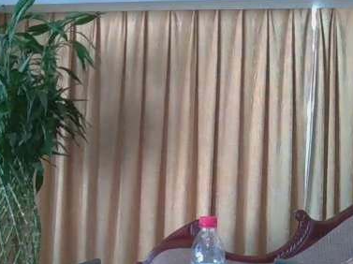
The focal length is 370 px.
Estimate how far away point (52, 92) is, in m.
2.127
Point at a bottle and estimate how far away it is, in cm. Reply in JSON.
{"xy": [206, 258], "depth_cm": 64.3}
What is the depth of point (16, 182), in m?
2.032
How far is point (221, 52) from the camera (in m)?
2.641
